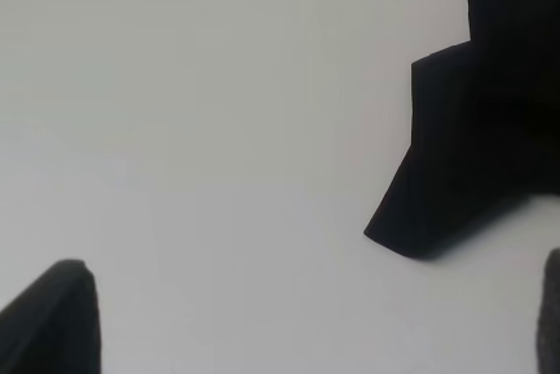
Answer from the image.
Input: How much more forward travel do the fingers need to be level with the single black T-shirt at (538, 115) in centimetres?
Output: 31 cm.
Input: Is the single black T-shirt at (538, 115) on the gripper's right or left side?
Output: Right.
